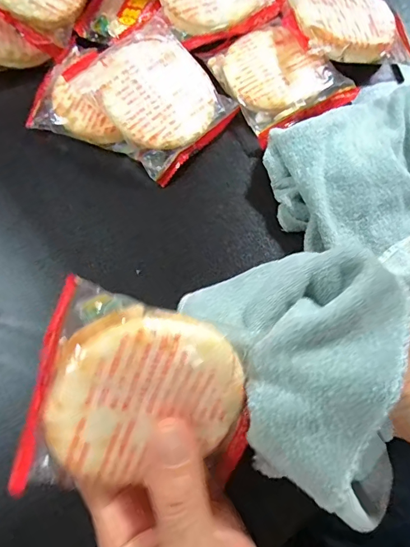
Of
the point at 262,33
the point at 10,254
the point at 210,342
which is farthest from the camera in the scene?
the point at 262,33

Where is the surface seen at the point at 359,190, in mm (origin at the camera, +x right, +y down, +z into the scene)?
(99, -53, 266)

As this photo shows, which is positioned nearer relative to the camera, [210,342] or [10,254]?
[210,342]

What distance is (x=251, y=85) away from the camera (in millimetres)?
310

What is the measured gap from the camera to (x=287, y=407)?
17.6 centimetres

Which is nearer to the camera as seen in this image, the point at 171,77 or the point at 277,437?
the point at 277,437

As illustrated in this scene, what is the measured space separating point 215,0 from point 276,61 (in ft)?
0.215

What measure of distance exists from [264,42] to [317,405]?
277mm

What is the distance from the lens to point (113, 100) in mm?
291

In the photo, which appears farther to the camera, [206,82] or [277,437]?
[206,82]

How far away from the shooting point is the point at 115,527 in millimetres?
178

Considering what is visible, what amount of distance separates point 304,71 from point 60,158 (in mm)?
197

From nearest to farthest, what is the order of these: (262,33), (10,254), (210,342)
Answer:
(210,342), (10,254), (262,33)

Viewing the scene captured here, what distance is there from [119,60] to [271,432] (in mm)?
261

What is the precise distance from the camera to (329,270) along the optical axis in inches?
7.47

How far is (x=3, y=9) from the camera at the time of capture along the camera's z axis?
0.321 meters

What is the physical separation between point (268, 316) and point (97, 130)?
204 mm

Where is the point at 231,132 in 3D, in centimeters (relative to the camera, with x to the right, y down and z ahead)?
(2.0, -10.6, 31.4)

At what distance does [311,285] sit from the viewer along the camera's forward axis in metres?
0.190

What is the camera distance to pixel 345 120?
0.280 meters

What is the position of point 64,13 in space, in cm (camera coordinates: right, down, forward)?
(-11.1, -20.5, 33.0)

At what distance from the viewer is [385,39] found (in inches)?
12.29
